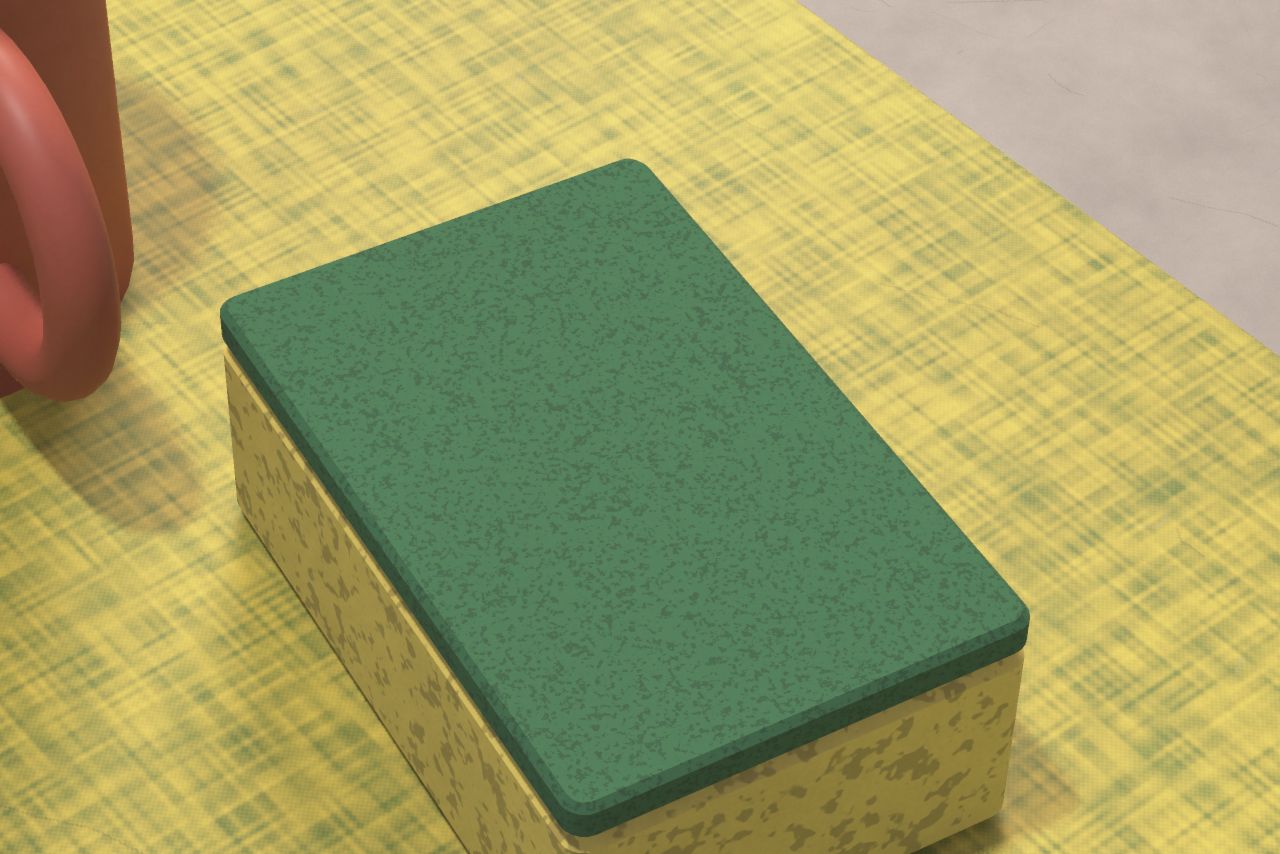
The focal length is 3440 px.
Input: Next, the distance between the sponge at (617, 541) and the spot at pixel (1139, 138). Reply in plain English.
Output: The sponge at (617, 541) and the spot at pixel (1139, 138) sit about 110.8cm from each other.
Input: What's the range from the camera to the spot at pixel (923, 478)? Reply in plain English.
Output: Relative to the camera, the spot at pixel (923, 478) sits at a depth of 48.3cm.
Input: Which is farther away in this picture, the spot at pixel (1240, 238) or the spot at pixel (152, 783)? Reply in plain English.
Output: Of the two, the spot at pixel (1240, 238) and the spot at pixel (152, 783), the farther is the spot at pixel (1240, 238).
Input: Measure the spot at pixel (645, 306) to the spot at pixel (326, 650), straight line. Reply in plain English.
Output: The segment joining the spot at pixel (645, 306) and the spot at pixel (326, 650) has a length of 6.3cm.
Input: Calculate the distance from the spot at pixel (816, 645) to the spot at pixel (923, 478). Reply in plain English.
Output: The direct distance between the spot at pixel (816, 645) and the spot at pixel (923, 478) works out to 7.8cm.
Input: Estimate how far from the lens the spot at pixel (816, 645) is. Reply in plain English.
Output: In camera coordinates, the spot at pixel (816, 645) has a depth of 40.9cm.
